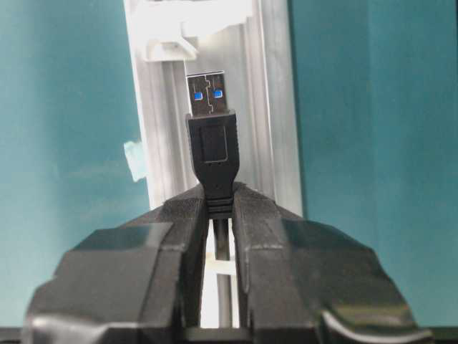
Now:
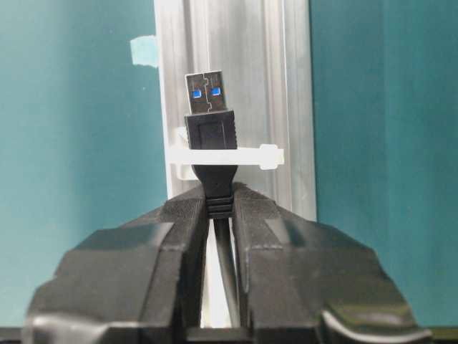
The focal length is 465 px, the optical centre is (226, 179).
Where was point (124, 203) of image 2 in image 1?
[95, 98]
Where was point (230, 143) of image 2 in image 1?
moved
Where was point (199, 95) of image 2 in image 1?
moved
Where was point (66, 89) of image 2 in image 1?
out of view
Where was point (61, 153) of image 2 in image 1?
[24, 45]
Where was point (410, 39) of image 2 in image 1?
out of view
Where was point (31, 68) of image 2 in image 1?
out of view
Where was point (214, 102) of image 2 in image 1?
moved
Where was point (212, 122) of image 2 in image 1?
moved
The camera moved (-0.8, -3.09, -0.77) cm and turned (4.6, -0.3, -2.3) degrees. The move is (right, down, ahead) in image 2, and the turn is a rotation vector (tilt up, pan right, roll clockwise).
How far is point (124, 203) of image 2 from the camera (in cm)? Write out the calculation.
In image 1: (95, 98)
Lens distortion: small
With the camera's turn undone = (95, 98) rotated by (-4.6, 0.3, 2.3) degrees = (102, 131)
Parallax in y = 131 - 203 = -72 px
Pixels from centre = 131 - 179 = -48 px
Depth = (focal length * move down - pixels from centre * move ahead) / parallax = (465 * (-3.09) - (-48) * (-0.77)) / (-72) = (-1436.85 - 36.96) / (-72) = -1473.81 / (-72) = 20.5 cm
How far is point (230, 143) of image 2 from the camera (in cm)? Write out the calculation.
In image 1: it moved, so can't triangulate
Depth ≈ 14.7 cm
